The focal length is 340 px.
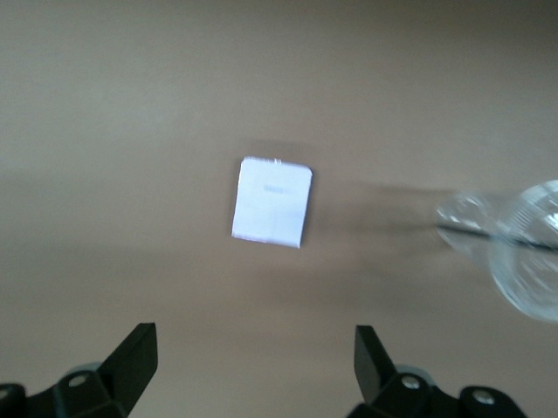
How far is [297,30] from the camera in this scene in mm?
348

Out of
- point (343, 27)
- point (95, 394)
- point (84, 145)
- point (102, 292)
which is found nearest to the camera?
point (95, 394)

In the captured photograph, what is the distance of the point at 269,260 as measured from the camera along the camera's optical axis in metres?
0.39

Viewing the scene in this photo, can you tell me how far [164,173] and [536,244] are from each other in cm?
34.3

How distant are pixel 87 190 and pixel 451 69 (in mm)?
415

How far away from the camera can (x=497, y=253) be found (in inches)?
9.25

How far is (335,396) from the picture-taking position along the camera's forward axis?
0.41 metres

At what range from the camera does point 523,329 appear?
391 mm

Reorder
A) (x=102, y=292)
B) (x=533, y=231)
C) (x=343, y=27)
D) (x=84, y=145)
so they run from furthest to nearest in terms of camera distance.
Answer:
(x=102, y=292)
(x=84, y=145)
(x=343, y=27)
(x=533, y=231)

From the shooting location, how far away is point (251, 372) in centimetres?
40.6

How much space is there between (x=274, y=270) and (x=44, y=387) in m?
0.32

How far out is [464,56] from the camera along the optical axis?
348 millimetres

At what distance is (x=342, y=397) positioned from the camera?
16.07 inches

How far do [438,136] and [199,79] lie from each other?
262 millimetres

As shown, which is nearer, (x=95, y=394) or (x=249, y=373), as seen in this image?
(x=95, y=394)

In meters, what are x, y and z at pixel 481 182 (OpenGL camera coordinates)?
(0.222, 0.029, -0.366)

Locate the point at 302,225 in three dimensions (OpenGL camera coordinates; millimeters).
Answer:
(25, -18, -362)

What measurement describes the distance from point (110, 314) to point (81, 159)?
0.18 m

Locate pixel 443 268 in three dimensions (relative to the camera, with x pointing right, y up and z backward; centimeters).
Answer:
(18.7, -6.8, -38.2)

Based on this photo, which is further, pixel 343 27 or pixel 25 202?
pixel 25 202

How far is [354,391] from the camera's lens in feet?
1.33

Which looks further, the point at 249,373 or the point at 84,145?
the point at 249,373

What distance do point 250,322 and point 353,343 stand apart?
12.5 centimetres
